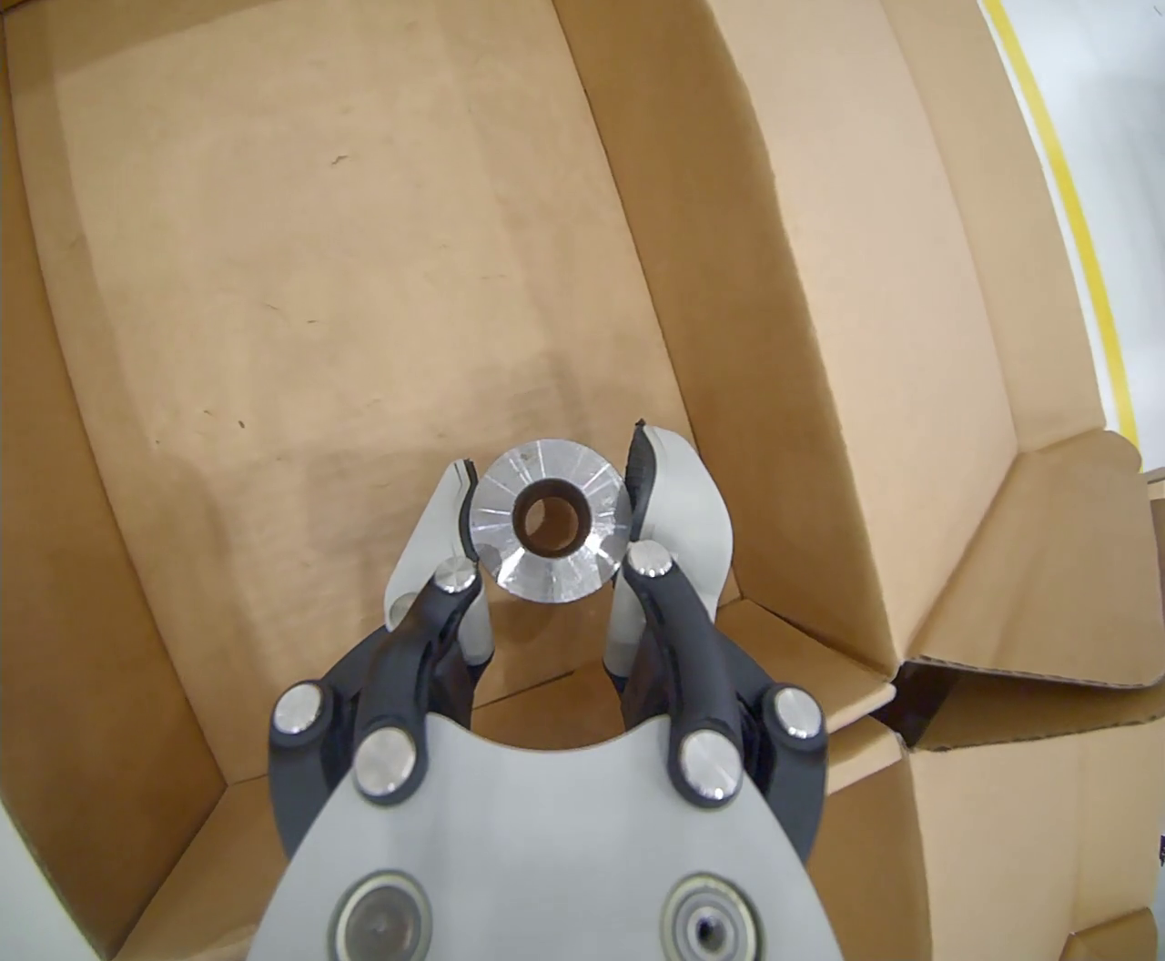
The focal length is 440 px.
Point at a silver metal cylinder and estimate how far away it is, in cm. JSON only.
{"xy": [540, 521], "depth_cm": 15.2}
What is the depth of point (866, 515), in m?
0.107
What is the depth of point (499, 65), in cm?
15.4
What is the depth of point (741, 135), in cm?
10.2
